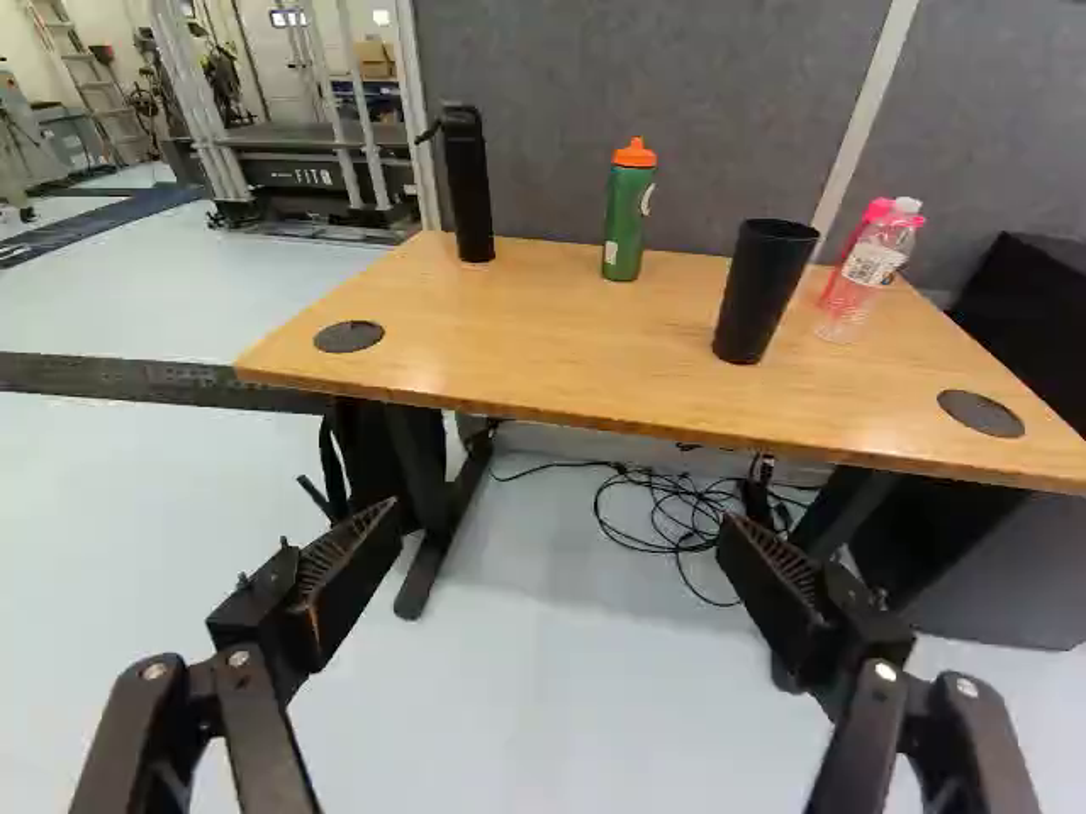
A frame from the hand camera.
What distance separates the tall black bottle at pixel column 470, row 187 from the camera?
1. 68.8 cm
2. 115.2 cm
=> 1. 68.8 cm
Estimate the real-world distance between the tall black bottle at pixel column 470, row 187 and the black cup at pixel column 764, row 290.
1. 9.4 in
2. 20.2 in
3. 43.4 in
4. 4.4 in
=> 2. 20.2 in
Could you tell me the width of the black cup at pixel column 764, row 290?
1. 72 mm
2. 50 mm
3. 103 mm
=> 1. 72 mm
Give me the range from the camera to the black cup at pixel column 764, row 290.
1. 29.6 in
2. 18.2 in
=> 2. 18.2 in
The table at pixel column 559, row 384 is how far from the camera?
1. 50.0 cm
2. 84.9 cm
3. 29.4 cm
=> 1. 50.0 cm
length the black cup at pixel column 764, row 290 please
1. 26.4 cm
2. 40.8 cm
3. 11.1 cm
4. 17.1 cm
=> 4. 17.1 cm
